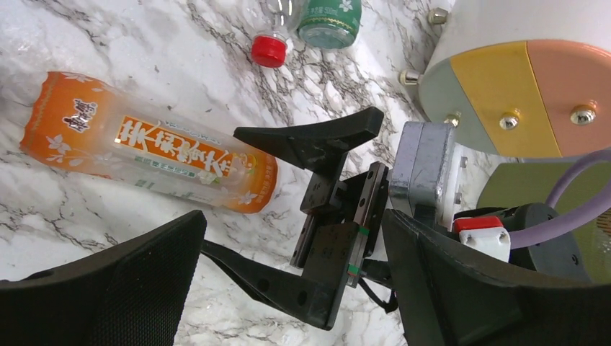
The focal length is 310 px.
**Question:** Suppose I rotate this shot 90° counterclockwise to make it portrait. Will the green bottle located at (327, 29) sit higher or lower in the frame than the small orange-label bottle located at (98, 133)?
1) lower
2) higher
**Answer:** 2

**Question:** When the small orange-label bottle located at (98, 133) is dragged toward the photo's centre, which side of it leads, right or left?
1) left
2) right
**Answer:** 2

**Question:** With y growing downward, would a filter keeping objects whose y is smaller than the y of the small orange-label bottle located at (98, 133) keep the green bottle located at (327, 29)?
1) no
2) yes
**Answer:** 2

